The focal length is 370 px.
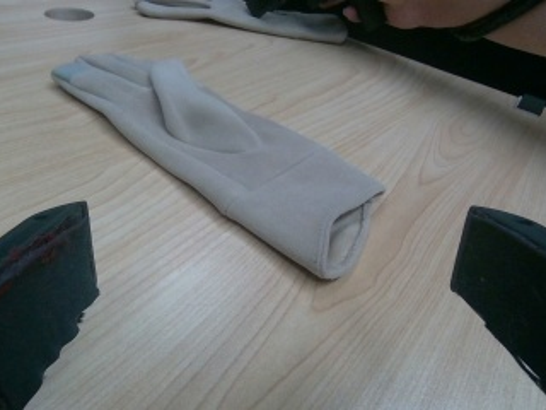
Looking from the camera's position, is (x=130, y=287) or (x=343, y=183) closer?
(x=130, y=287)

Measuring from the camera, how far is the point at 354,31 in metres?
0.47

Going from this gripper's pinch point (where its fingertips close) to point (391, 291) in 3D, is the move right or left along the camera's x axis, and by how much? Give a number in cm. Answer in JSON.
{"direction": "right", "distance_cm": 5.3}

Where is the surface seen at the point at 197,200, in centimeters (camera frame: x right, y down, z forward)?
(-4.0, -0.2, 18.9)

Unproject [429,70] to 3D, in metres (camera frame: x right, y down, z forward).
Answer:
(0.169, -0.146, 0.418)

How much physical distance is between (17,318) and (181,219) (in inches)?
4.67

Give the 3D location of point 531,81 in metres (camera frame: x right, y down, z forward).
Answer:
(0.273, -0.132, 0.418)

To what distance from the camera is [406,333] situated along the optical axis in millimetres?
153

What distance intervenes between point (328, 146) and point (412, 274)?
109 mm

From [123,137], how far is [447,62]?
1.279 feet

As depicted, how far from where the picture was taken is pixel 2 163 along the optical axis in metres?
0.18

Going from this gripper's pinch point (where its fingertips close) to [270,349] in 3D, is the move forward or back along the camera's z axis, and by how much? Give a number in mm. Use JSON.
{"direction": "forward", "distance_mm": 22}

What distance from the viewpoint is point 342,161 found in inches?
9.17

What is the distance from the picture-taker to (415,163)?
258 millimetres

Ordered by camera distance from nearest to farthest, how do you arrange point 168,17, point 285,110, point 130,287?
point 130,287 < point 285,110 < point 168,17

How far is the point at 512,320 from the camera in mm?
80

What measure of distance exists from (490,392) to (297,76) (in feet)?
0.92

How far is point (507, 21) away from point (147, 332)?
1.222 feet

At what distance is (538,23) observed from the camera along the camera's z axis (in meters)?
0.32

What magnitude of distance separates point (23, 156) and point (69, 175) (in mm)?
32

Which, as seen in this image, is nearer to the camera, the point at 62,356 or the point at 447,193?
the point at 62,356

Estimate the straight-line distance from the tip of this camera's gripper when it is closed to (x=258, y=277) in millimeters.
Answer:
52

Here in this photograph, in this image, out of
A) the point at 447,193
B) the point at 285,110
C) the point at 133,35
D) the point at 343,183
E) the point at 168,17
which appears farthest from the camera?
the point at 168,17

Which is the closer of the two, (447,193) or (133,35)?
(447,193)

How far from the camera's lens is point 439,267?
0.19 meters

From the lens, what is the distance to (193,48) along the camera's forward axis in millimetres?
354

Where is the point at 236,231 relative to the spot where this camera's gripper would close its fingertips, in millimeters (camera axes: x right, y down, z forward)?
(-17, 5, 64)
